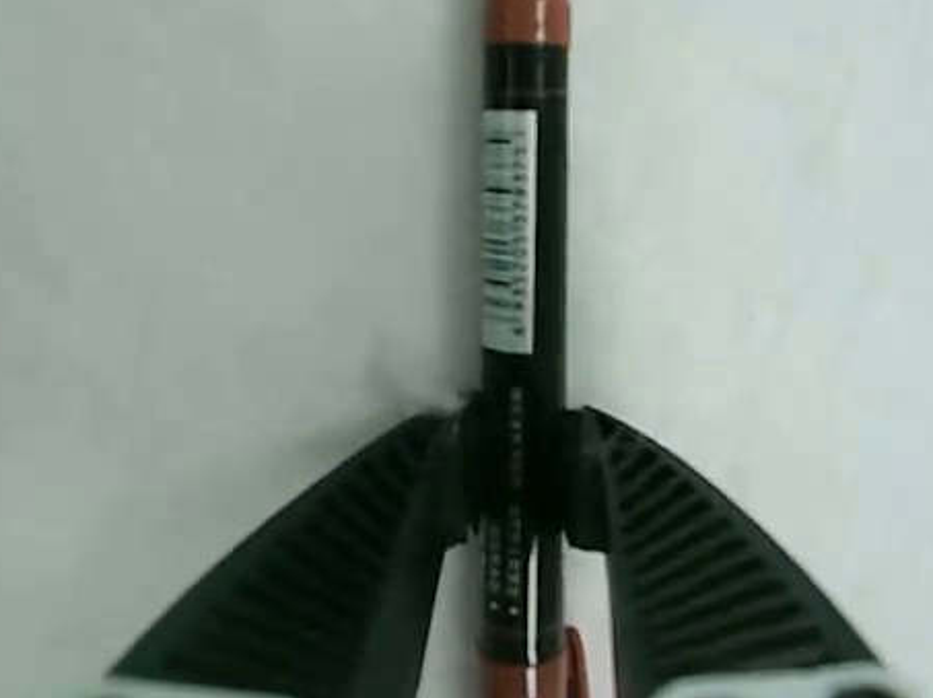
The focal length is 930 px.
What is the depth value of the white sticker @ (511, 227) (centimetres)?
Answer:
13
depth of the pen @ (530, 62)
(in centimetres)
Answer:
13
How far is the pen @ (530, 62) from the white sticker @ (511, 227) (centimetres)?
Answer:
2
